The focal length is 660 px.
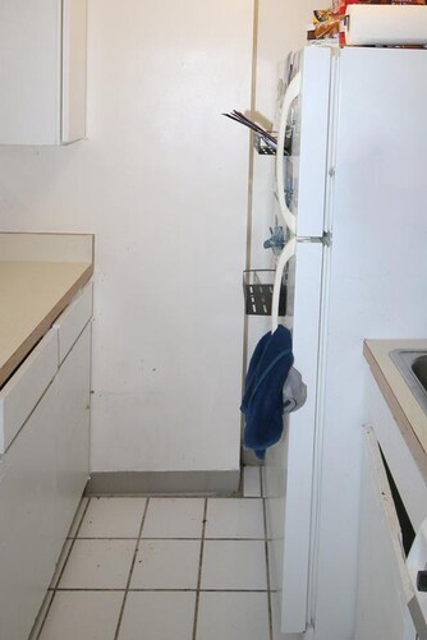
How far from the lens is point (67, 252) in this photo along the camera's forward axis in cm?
266

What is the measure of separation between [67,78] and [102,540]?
1.66 metres

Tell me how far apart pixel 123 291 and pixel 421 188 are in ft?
4.52

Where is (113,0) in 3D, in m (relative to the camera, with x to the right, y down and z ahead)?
(-0.39, -1.22, 2.41)

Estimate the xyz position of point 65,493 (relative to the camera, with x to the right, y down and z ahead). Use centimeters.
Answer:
(-49, 57, 240)

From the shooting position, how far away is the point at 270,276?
2727 mm

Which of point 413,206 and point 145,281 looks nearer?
point 413,206

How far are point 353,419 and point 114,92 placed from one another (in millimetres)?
1531

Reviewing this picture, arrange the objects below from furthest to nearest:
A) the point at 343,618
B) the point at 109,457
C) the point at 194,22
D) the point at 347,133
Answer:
the point at 109,457, the point at 194,22, the point at 343,618, the point at 347,133

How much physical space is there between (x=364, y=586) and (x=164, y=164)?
1.61 metres

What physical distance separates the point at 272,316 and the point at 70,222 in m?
1.05

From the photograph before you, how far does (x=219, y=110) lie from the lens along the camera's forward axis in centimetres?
252

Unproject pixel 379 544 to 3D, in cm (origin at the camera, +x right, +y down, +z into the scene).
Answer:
(39, 52, 164)

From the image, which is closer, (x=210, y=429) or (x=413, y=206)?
(x=413, y=206)

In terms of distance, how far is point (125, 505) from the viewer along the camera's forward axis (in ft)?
9.28

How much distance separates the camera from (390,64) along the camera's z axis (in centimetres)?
161

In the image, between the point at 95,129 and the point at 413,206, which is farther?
the point at 95,129

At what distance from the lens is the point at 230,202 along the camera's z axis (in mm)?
2607

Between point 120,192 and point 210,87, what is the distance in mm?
546

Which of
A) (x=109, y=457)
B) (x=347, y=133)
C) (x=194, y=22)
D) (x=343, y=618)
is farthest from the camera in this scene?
(x=109, y=457)

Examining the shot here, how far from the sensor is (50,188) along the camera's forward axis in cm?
262

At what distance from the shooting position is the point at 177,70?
8.14 feet

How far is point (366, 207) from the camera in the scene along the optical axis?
172 centimetres
